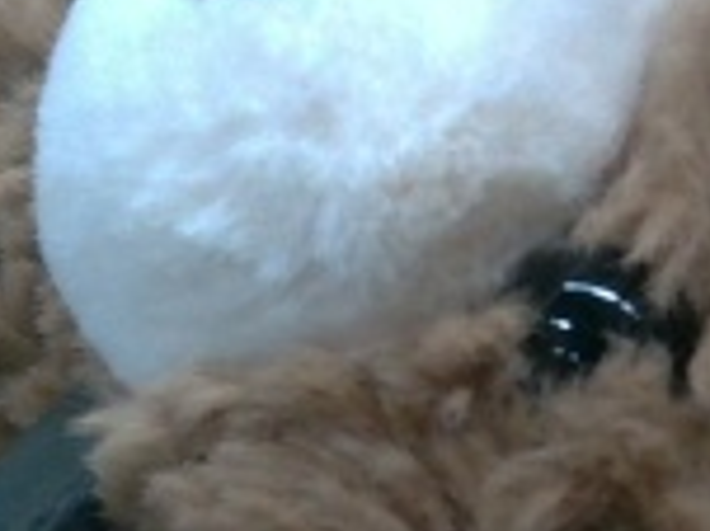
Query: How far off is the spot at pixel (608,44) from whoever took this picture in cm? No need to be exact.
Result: 7
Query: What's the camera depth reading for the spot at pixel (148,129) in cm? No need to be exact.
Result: 7
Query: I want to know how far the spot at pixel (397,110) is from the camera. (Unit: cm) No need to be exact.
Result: 7
